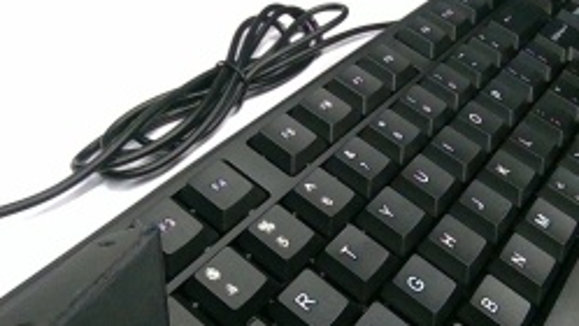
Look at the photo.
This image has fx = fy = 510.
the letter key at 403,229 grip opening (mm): 17
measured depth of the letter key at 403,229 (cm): 14.2
